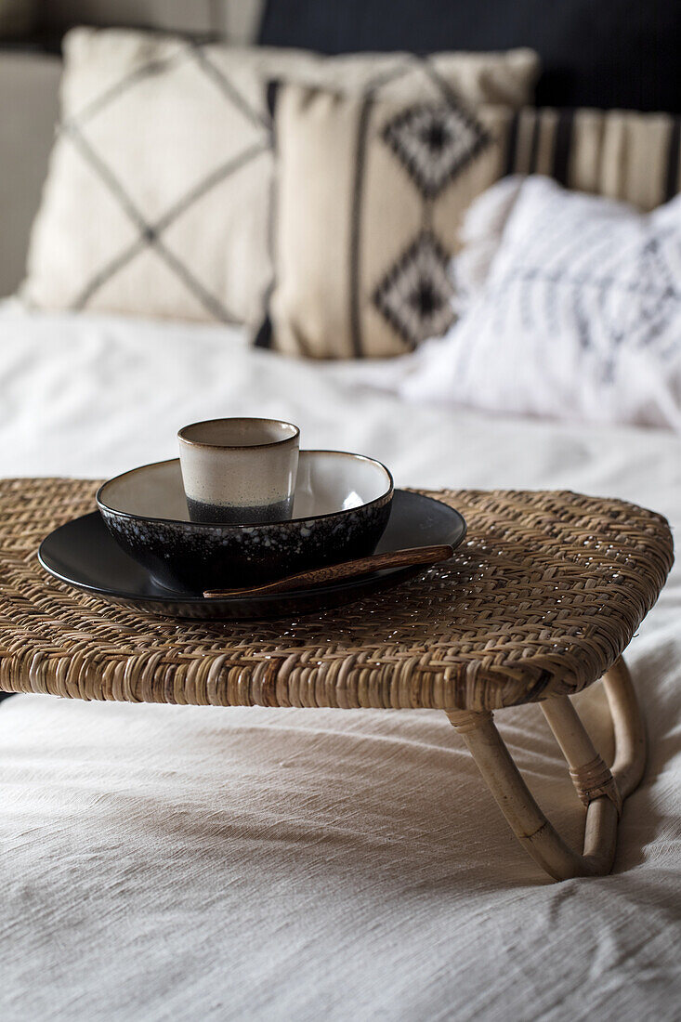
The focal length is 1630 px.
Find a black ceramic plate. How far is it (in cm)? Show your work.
Location: (145, 594)
Edge pixels: (50, 572), (461, 539)
Size in pixels = √((461 - 50)² + (572 - 539)²) = 412 px
Actual size ≈ 25.8 cm
Depth = focal length × actual size / size in pixels = 1630 × 25.8 / 412 = 102.1 cm
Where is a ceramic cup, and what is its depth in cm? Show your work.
Location: (240, 469)
Edge pixels: (182, 470), (296, 468)
Size in pixels = √((296 - 182)² + (470 - 468)²) = 114 px
Actual size ≈ 7.1 cm
Depth = focal length × actual size / size in pixels = 1630 × 7.1 / 114 = 101.5 cm
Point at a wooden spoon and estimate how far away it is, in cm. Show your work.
Location: (343, 571)
Edge pixels: (205, 598), (453, 549)
Size in pixels = √((453 - 205)² + (598 - 549)²) = 253 px
Actual size ≈ 15.0 cm
Depth = focal length × actual size / size in pixels = 1630 × 15.0 / 253 = 96.6 cm
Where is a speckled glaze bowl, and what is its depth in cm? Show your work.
Location: (248, 549)
Edge pixels: (113, 534), (389, 510)
Size in pixels = √((389 - 113)² + (534 - 510)²) = 277 px
Actual size ≈ 16.8 cm
Depth = focal length × actual size / size in pixels = 1630 × 16.8 / 277 = 98.9 cm
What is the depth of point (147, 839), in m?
0.964
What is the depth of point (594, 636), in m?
0.918
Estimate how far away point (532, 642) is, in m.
0.907
